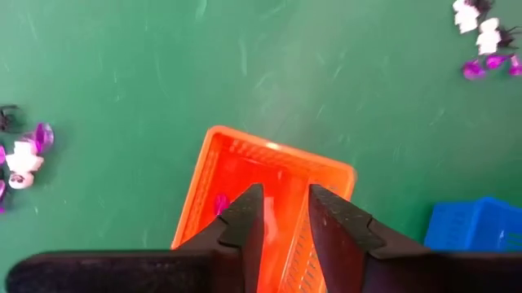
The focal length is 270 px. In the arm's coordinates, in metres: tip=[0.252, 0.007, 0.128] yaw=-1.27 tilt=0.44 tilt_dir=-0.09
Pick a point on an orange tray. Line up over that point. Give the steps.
Orange tray: at (241, 159)
Going straight down, the gripper lands at: (250, 178)
Error right in the image ~ -0.007 m
Error up in the image ~ 0.017 m
Image right, in the arm's axes = (cos(yaw), sin(yaw)) = (cos(-1.27), sin(-1.27)) = (0.296, -0.955)
Image up, in the arm's axes = (-sin(yaw), cos(yaw)) = (0.955, 0.296)
Move = error right * image right + error up * image up = -0.007 * (0.296, -0.955) + 0.017 * (0.955, 0.296) = (0.014, 0.012) m
Target = tip + move = (0.252, 0.007) + (0.014, 0.012) = (0.266, 0.019) m
Length of the move = sqrt(0.014**2 + 0.012**2) = 0.018 m
Lined up before the move (within 0.02 m)? 0.018 < 0.02, so yes
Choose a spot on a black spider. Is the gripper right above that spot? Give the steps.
Black spider: at (506, 32)
Going straight down, the gripper lands at: (250, 178)
Error right in the image ~ 0.282 m
Error up in the image ~ 0.154 m
Image right, in the arm's axes = (cos(yaw), sin(yaw)) = (cos(-1.27), sin(-1.27)) = (0.296, -0.955)
Image up, in the arm's axes = (-sin(yaw), cos(yaw)) = (0.955, 0.296)
Move = error right * image right + error up * image up = 0.282 * (0.296, -0.955) + 0.154 * (0.955, 0.296) = (0.231, -0.224) m
Target = tip + move = (0.252, 0.007) + (0.231, -0.224) = (0.483, -0.217) m
Length of the move = sqrt(0.231**2 + (-0.224)**2) = 0.322 m
Lined up (within 0.02 m)? 0.322 >= 0.02, so no
